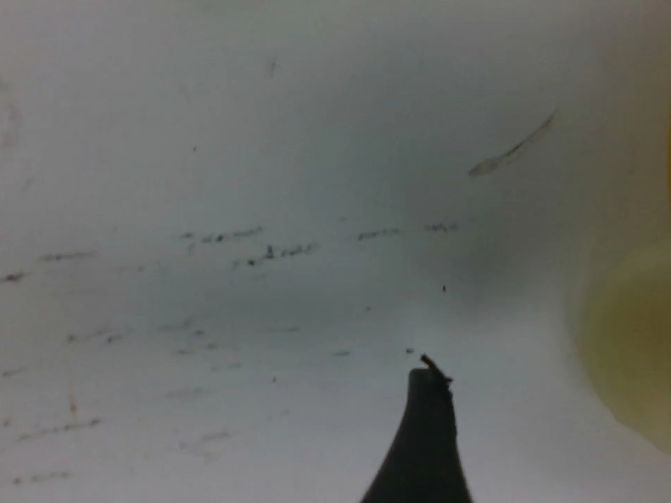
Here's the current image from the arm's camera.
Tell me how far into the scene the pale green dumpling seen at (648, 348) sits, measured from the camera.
From where the picture was taken, the pale green dumpling seen at (648, 348) is about 6.1 inches away.
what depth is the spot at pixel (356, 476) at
By my estimate, the spot at pixel (356, 476) is 5.9 inches from the camera.
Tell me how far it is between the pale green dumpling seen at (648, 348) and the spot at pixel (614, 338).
A straight line from the pale green dumpling seen at (648, 348) to the spot at pixel (614, 338) would be 0.3 inches long.
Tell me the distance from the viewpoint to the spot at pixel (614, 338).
Looking through the camera, the spot at pixel (614, 338) is about 6.2 inches away.
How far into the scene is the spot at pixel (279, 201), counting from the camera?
Measured from the camera, the spot at pixel (279, 201) is 6.1 inches away.
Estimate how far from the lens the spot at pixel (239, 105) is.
The spot at pixel (239, 105) appears at a camera distance of 6.1 inches.
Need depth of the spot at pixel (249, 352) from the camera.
In camera coordinates, the spot at pixel (249, 352) has a depth of 5.9 inches.
